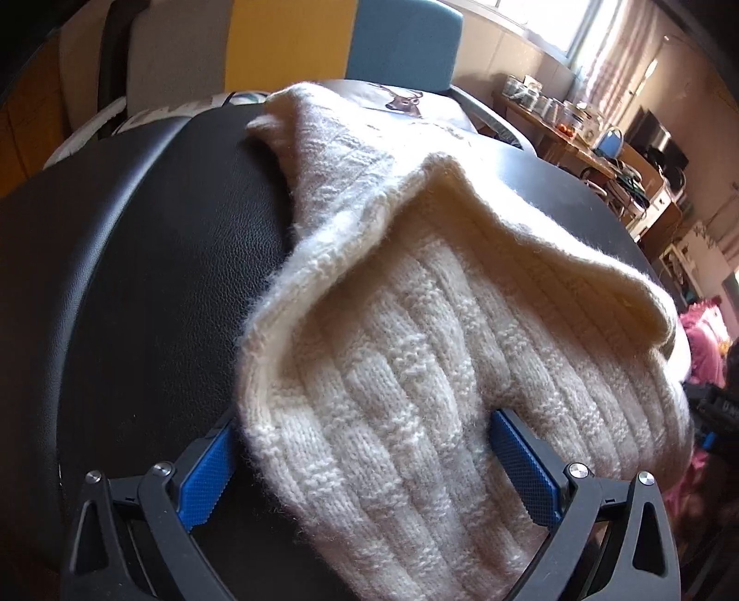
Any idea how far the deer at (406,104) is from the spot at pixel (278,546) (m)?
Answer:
about 0.877 m
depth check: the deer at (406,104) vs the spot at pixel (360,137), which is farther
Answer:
the deer at (406,104)
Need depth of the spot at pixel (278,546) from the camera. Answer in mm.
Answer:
about 97 mm
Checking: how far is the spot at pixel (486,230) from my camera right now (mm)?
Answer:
about 130 mm
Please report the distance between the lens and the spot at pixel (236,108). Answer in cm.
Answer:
about 30.1 cm
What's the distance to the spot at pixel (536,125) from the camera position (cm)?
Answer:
about 78.3 cm
